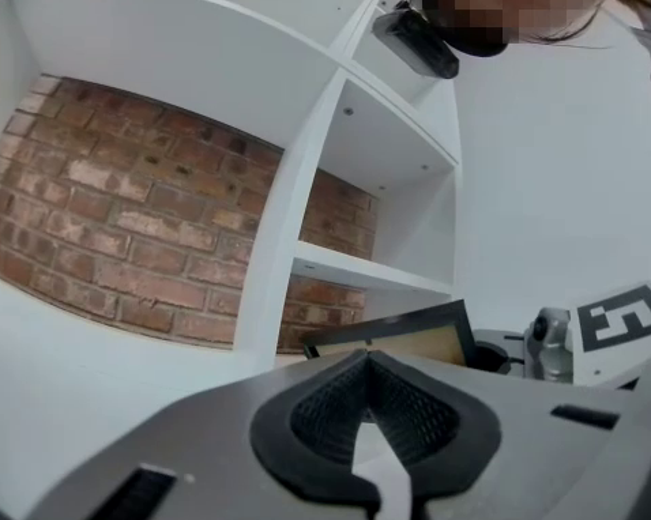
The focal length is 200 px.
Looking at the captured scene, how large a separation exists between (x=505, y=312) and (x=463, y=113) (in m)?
0.89

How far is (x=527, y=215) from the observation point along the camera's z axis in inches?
16.17

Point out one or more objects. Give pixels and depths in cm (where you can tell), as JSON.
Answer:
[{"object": "shelf", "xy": [343, 268]}, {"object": "white wall", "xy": [546, 195], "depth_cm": 35.9}]

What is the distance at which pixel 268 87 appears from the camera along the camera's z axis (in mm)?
338

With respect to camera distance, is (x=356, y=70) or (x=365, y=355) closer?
(x=365, y=355)

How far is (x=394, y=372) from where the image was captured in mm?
79

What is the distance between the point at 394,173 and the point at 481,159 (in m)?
0.43

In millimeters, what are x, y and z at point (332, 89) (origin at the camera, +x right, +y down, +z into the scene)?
(0, -267, 266)

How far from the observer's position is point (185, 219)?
53.0 cm

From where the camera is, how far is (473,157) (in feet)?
2.02

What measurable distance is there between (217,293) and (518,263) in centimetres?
84.9

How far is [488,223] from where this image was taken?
52.9cm

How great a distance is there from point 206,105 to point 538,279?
0.97 m

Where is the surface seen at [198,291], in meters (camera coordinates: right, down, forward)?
(-0.344, 0.086, 0.528)

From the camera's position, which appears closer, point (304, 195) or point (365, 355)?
point (365, 355)

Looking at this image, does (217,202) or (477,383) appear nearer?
(477,383)

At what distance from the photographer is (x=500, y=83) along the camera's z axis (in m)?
0.50

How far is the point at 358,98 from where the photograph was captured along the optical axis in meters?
0.30
